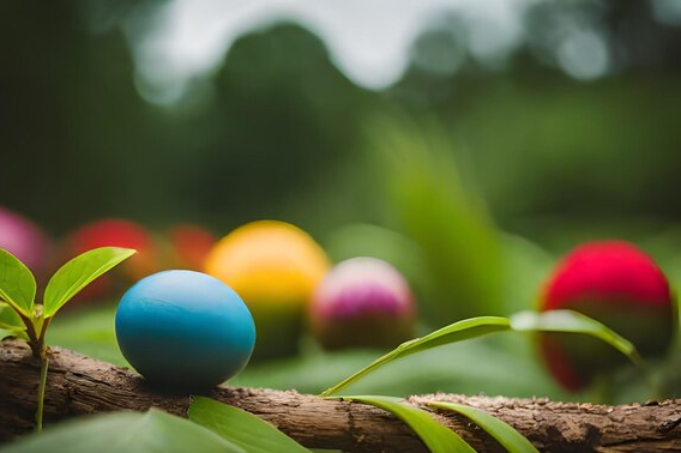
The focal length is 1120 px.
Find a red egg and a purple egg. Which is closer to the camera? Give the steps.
Red egg: pixel (609, 303), depth ~ 46.6 cm
Purple egg: pixel (362, 306), depth ~ 53.8 cm
Comparison: 46.6 < 53.8
Closer: red egg
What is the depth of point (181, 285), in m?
0.339
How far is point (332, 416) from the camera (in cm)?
32.9
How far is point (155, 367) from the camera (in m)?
0.330
